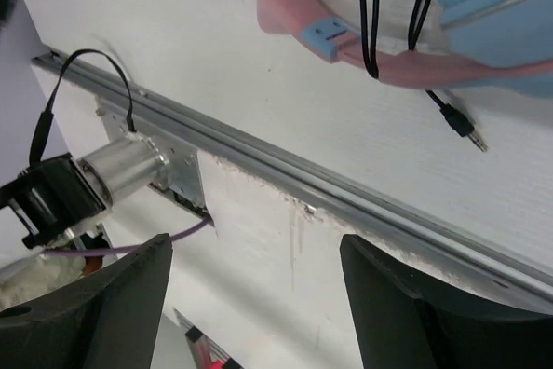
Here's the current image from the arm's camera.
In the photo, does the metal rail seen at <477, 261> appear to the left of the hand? no
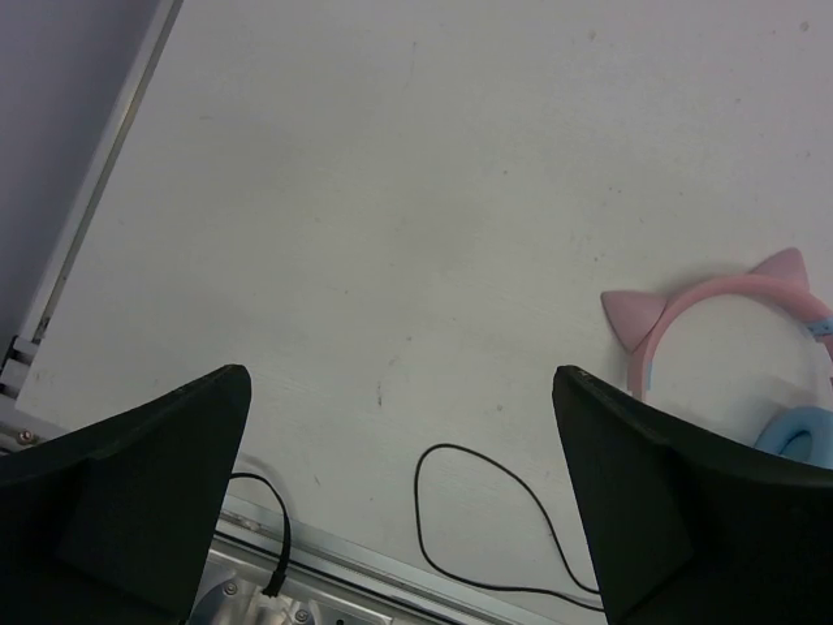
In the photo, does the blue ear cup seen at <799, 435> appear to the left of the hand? no
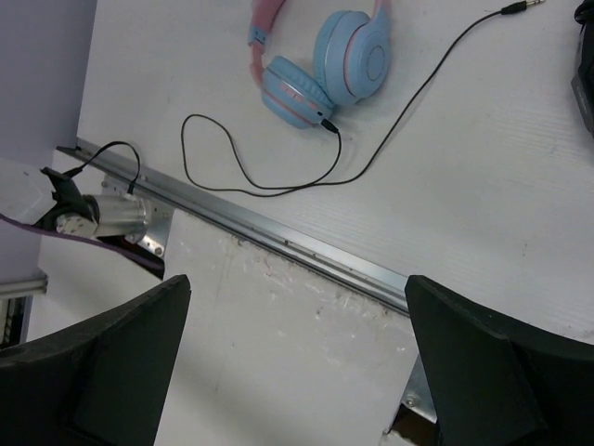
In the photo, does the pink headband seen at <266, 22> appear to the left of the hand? yes
